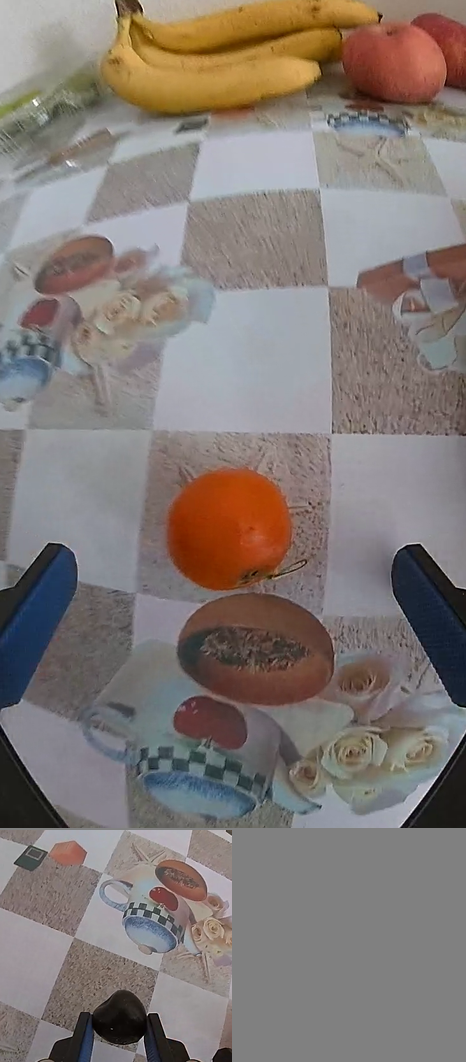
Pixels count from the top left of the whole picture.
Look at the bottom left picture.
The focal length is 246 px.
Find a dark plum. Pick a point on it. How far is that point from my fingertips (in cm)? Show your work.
Where the fingertips would meet: pixel (115, 1018), depth ≈ 13.1 cm
Dark plum: pixel (120, 1022), depth ≈ 10.7 cm
Forward = object depth − fingertip depth = 10.7 − 13.1 = -2.4 cm
Right of the fingertips ≈ 0.2 cm
Down from the fingertips ≈ -0.5 cm
Total distance = √(forward² + right² + down²) = √((-2.4)² + 0.2² + (-0.5)²) = 2.5 cm
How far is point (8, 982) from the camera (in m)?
0.151
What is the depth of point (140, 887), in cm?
19.9
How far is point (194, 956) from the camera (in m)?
0.192
